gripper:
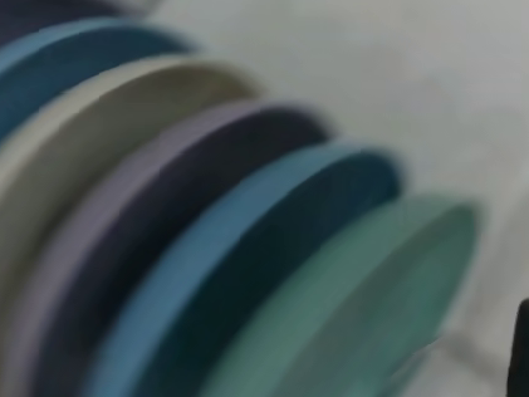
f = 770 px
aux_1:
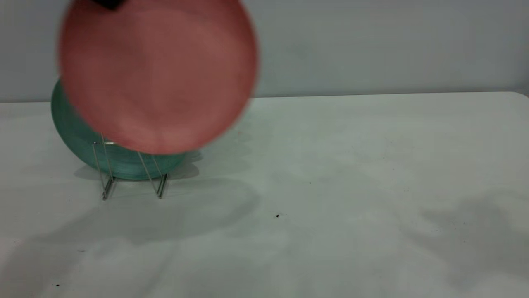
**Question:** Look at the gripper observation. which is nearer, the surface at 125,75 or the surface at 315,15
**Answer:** The surface at 125,75

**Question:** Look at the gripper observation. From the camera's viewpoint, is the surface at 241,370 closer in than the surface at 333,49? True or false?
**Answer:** True

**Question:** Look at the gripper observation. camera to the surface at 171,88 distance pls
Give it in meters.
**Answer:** 0.304 m

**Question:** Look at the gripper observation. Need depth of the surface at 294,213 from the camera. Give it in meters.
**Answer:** 0.270 m

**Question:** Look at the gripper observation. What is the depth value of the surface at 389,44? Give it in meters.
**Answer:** 0.438 m

